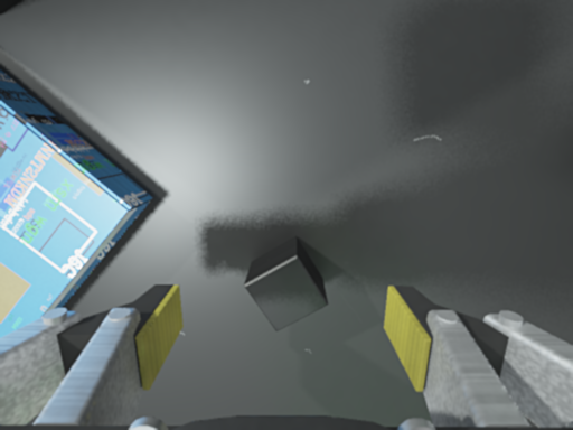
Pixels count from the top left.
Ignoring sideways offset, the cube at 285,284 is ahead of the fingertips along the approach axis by 1.0cm.
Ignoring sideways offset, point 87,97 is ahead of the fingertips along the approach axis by 3.4cm.
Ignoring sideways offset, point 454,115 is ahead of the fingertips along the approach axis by 3.1cm.
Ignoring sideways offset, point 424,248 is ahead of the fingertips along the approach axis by 3.0cm.
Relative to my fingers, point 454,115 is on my right.
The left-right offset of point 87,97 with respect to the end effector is 7.1cm to the left.
